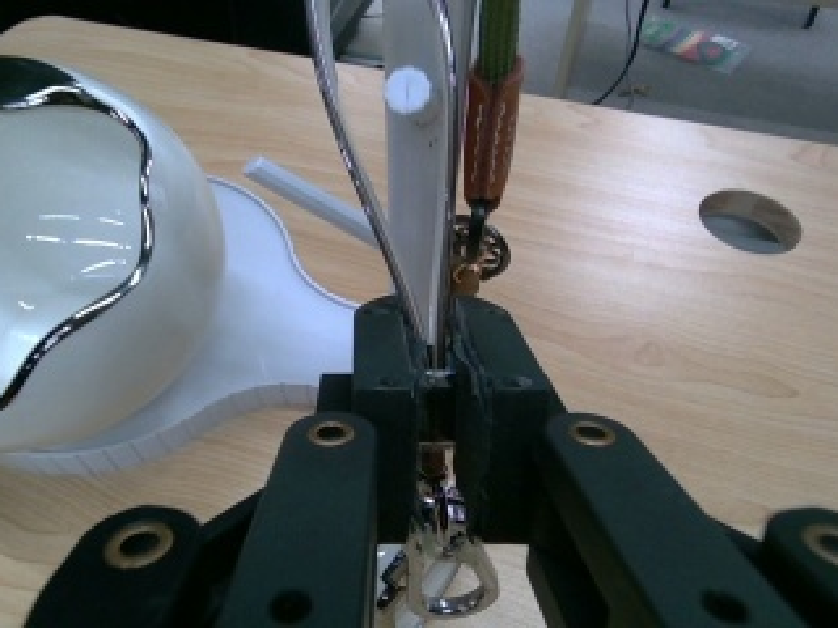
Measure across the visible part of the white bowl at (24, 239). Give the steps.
Real span ≈ 12.2 cm
Opposite edges: (24, 61), (24, 448)
Span in the image = 448 - 61 = 387 px
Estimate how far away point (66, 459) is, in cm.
21.3
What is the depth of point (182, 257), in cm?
17.9
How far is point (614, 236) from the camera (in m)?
0.294
